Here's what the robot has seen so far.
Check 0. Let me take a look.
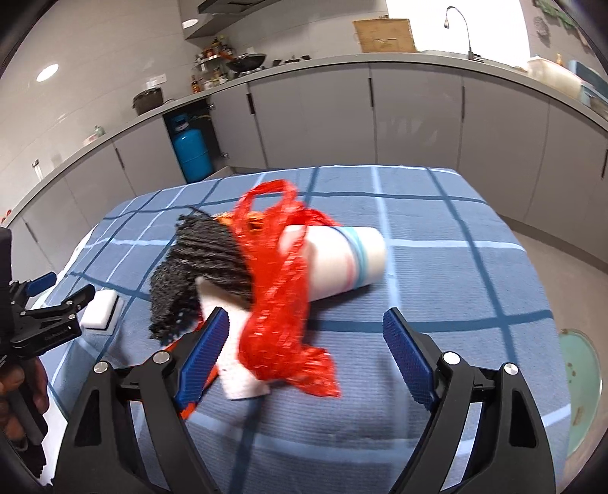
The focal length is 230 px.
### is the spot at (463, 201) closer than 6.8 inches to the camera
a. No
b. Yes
a

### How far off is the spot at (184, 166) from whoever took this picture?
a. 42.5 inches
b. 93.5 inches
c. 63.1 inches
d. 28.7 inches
c

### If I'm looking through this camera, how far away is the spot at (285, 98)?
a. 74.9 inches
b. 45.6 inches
b

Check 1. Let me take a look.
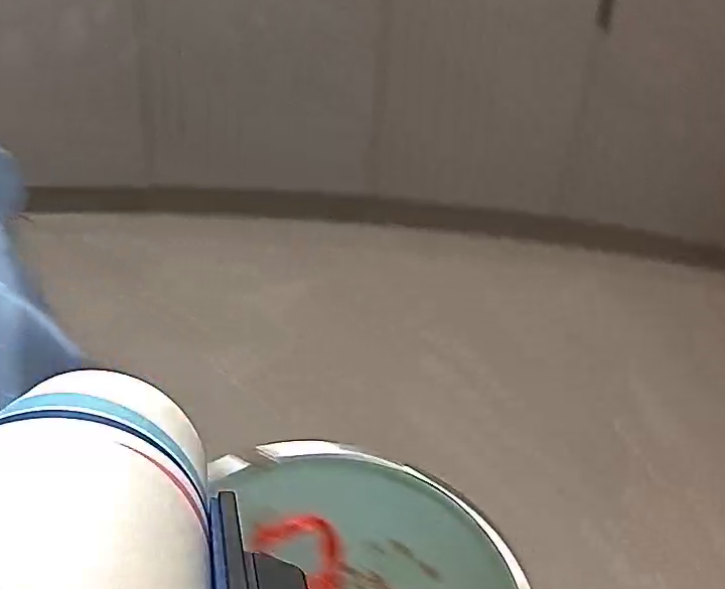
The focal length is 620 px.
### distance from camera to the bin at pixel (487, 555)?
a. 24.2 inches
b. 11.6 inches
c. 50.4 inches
b

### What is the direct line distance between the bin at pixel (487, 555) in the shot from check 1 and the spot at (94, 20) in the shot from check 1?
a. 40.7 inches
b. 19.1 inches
a

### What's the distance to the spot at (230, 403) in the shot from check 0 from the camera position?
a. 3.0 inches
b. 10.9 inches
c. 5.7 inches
c

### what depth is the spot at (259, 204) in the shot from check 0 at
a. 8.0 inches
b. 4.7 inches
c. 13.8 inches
c

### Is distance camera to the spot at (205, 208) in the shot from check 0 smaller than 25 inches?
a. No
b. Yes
b

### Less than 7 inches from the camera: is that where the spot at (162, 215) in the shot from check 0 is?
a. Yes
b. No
b

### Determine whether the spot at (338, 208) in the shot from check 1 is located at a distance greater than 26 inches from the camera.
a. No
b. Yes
b

